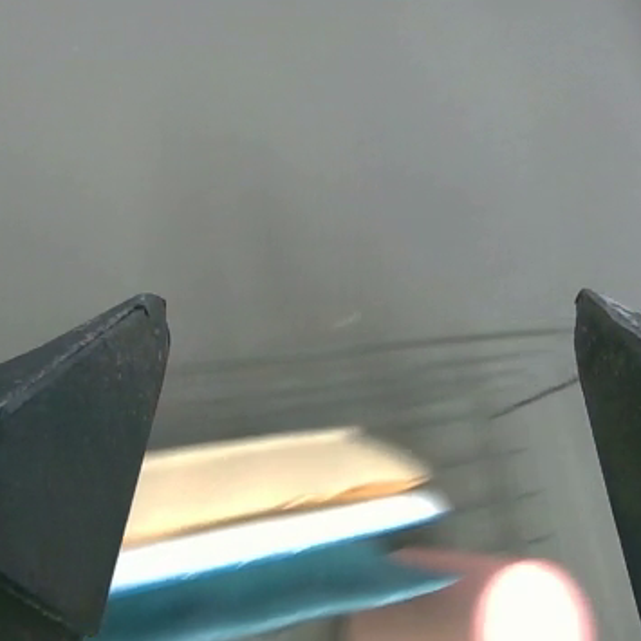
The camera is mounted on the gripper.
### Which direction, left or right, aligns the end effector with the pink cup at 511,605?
right

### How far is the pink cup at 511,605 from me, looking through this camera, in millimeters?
329

